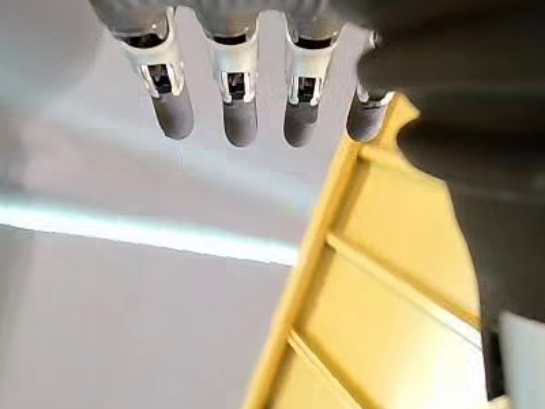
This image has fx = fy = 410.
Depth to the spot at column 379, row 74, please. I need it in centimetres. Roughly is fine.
6 cm
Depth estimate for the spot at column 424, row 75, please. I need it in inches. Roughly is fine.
2 in
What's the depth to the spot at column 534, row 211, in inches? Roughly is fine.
2 in
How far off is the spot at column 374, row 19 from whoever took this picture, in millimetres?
61 mm
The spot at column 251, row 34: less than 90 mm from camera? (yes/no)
no
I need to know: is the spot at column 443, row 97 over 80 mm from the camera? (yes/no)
no
